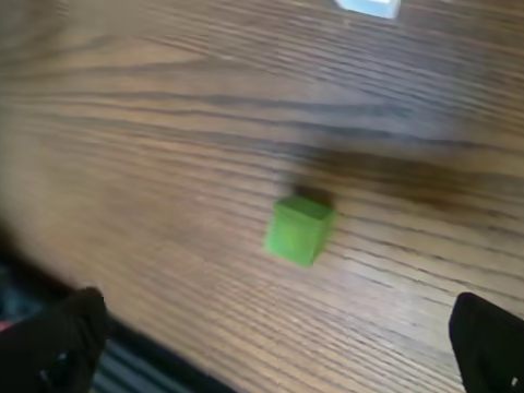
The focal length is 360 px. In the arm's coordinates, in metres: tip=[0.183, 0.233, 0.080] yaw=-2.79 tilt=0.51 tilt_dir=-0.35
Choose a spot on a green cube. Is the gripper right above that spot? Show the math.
Green cube: at (298, 229)
Going straight down, the gripper lands at: (352, 229)
Offset right in the image ≈ -0.021 m
Offset up in the image ≈ 0.003 m
Image right, in the arm's axes = (cos(yaw), sin(yaw)) = (cos(-2.79), sin(-2.79)) = (-0.939, -0.344)
Image up, in the arm's axes = (-sin(yaw), cos(yaw)) = (0.344, -0.939)
Move = offset right * image right + offset up * image up = -0.021 * (-0.939, -0.344) + 0.003 * (0.344, -0.939) = (0.021, 0.004) m
Goal = tip + move = (0.183, 0.233) + (0.021, 0.004) = (0.204, 0.237) m
Length of the move = sqrt(0.021^2 + 0.004^2) = 0.021 m
Lined up (within 0.02 m)? 0.021 >= 0.02, so no
